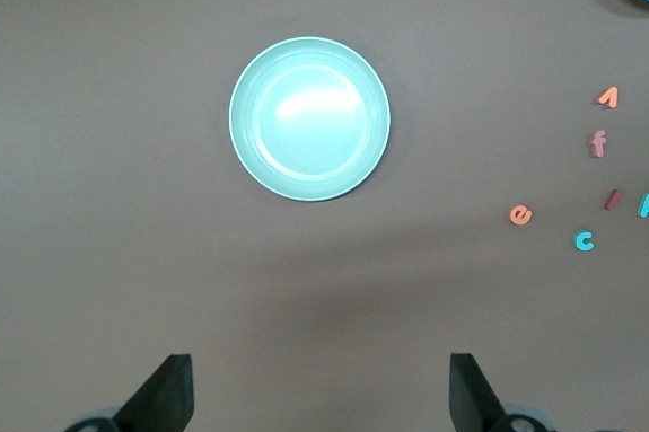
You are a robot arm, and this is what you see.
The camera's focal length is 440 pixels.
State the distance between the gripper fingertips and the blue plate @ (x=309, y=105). 42.3 cm from the fingertips.
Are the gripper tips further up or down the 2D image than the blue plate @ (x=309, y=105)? In the 2D image, the gripper tips appear further down.
